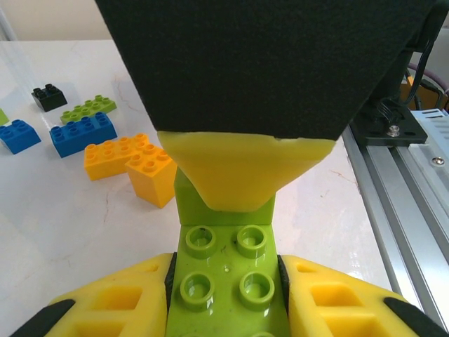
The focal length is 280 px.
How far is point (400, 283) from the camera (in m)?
0.183
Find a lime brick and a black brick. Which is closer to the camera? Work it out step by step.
Lime brick: at (226, 274), depth ≈ 8.0 cm
Black brick: at (48, 97), depth ≈ 37.0 cm
Compare the depths: 8.0 < 37.0
Closer: lime brick
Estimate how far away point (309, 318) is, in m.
0.057
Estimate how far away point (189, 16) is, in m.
0.039
